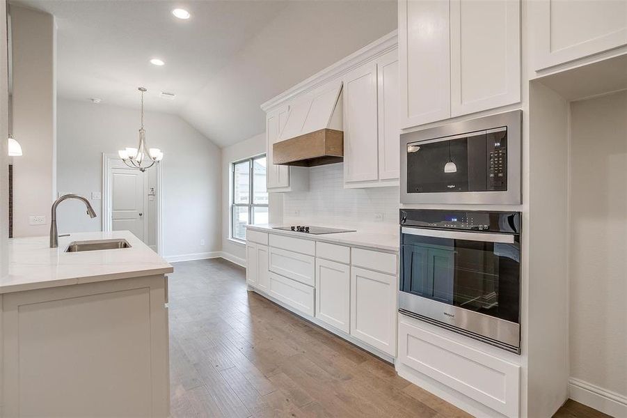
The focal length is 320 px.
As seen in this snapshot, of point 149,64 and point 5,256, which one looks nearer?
point 5,256

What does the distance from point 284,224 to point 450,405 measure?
10.5 feet

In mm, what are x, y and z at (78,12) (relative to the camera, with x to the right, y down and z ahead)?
(-2342, -1964, 3205)

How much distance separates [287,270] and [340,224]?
825 mm

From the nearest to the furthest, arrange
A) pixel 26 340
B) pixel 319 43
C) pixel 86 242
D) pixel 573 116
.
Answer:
pixel 26 340
pixel 573 116
pixel 86 242
pixel 319 43

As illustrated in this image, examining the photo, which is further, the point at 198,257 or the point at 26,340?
the point at 198,257

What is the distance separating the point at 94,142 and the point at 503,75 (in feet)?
21.9

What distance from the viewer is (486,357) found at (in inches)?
71.6

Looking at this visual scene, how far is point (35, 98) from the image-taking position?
3.32 meters

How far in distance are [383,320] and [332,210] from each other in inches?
67.9

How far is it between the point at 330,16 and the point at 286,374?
301cm

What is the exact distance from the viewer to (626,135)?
1.85 metres

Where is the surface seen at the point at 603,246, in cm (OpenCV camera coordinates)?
(176, 23, 195)

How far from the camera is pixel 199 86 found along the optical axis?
5.22 metres

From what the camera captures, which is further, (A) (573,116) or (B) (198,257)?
(B) (198,257)

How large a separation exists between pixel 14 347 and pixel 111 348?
352mm

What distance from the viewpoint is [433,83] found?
6.75 feet

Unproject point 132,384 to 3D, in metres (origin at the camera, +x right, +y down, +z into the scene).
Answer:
(-0.88, 0.85, 1.56)

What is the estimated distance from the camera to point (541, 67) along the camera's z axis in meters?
1.59

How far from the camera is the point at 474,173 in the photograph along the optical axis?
6.10 feet

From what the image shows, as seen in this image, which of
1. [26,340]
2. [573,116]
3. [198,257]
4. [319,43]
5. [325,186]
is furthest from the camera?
[198,257]

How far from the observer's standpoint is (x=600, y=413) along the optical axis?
191 centimetres

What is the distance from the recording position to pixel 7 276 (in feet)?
4.55
